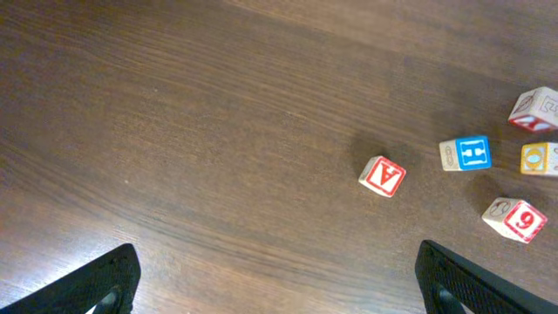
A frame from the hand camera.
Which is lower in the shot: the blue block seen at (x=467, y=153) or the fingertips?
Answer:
In the shot, the fingertips appear lower than the blue block seen at (x=467, y=153).
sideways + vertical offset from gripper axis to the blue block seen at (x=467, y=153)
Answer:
Shift 18.0 cm to the right and 4.1 cm down.
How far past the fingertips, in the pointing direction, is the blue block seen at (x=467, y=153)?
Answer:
About 17.2 cm.
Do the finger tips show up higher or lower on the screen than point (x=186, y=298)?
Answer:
In the image, the finger tips appear higher than point (x=186, y=298).
